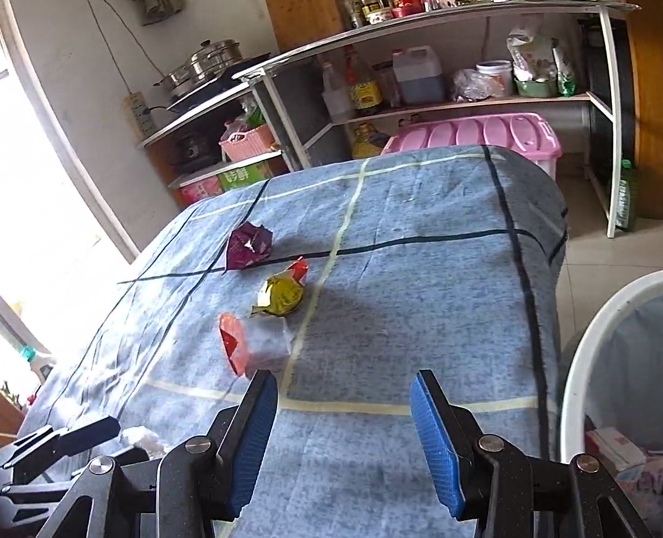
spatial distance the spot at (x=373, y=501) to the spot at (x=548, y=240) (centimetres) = 38.5
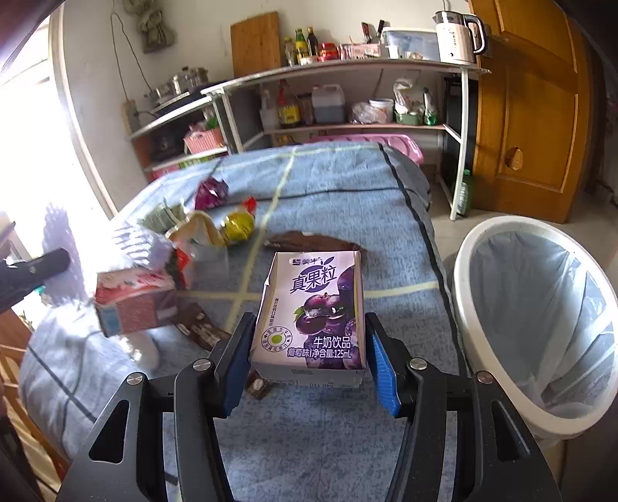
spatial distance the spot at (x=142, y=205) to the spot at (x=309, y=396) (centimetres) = 49.7
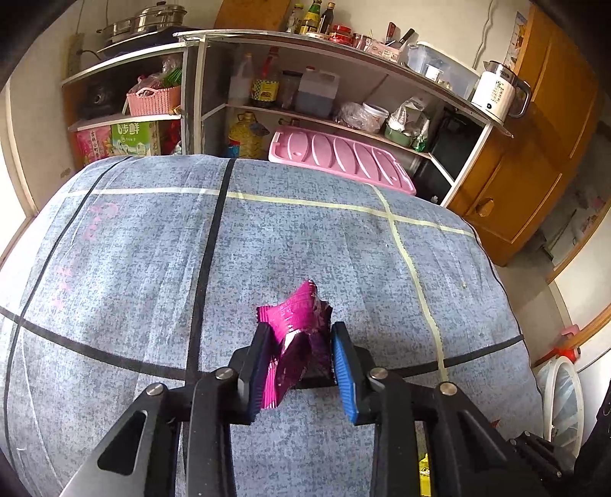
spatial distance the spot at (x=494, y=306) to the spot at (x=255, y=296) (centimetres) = 24.6
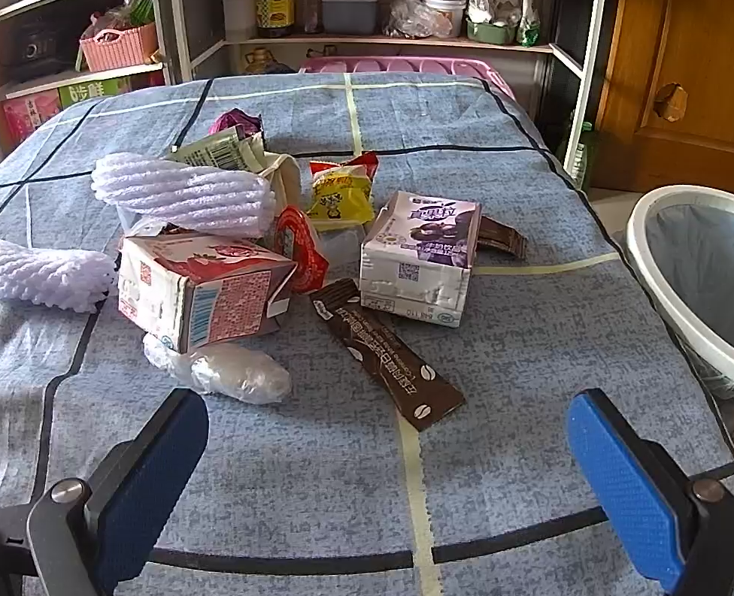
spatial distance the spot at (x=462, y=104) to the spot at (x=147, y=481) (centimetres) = 46.4
